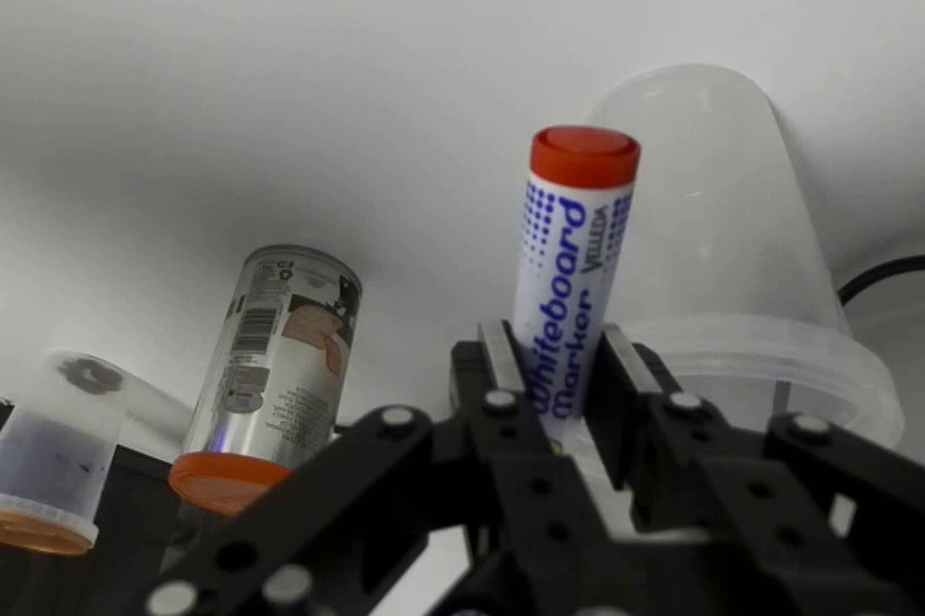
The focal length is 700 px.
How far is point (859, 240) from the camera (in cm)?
32.1
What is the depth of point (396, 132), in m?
0.309
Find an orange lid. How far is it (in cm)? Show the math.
Location: (585, 155)
Edges: (530, 157), (638, 157)
Size in pixels = 638 - 530 = 108 px
Physical size: about 1.9 cm
Distance from the camera = focal length * physical size / size in pixels = 700 * 1.9 / 108 = 12.3 cm
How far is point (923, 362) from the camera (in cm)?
34.2
